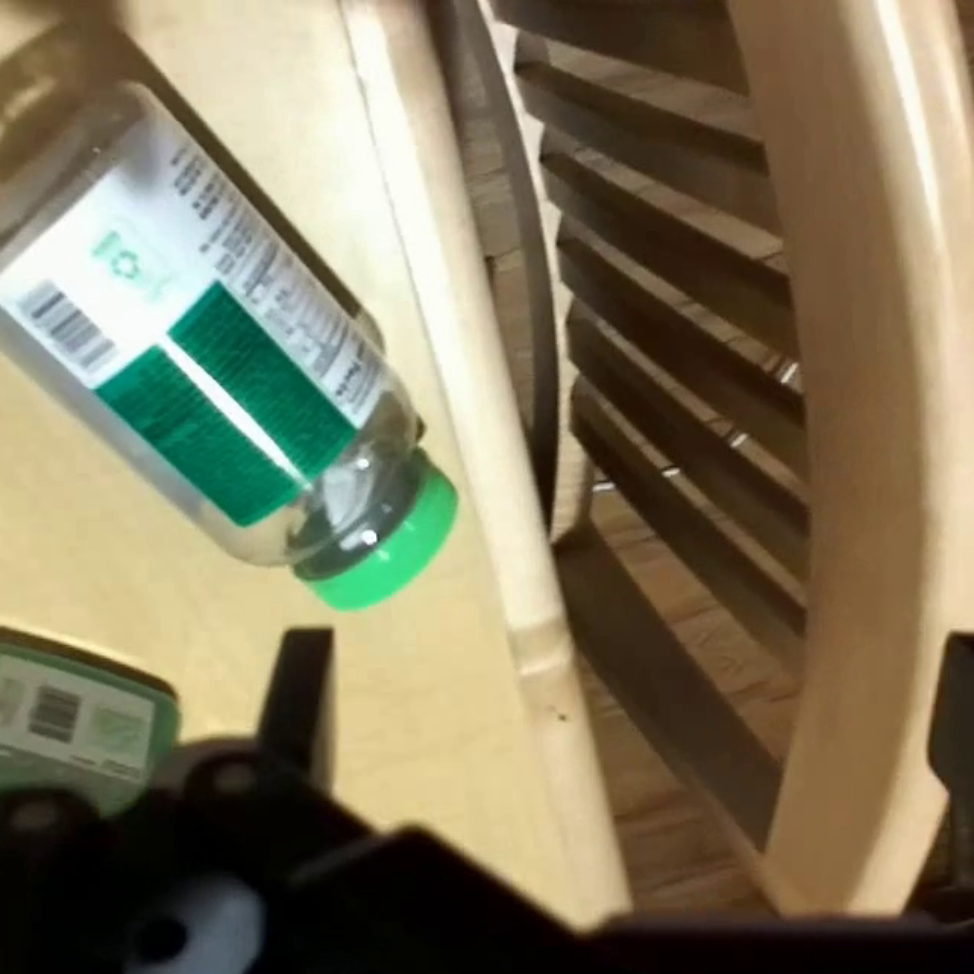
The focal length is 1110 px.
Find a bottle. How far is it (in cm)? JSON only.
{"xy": [116, 263], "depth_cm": 27.8}
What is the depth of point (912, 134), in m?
0.265
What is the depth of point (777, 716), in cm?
155.7
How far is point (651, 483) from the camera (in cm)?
55.4
